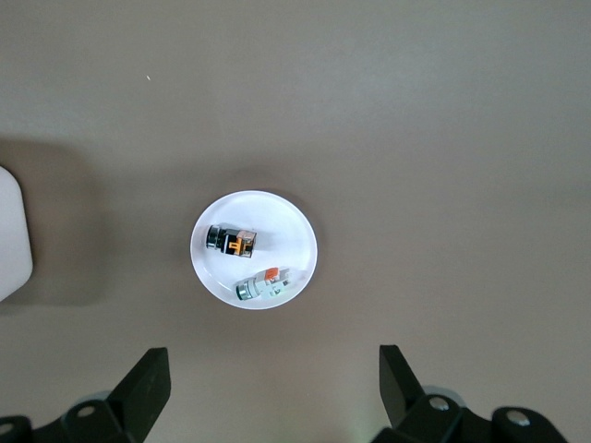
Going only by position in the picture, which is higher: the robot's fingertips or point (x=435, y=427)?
The robot's fingertips.
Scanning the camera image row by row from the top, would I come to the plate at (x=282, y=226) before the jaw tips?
Yes.
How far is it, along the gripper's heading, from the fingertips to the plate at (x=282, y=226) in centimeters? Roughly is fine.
Approximately 37 centimeters.
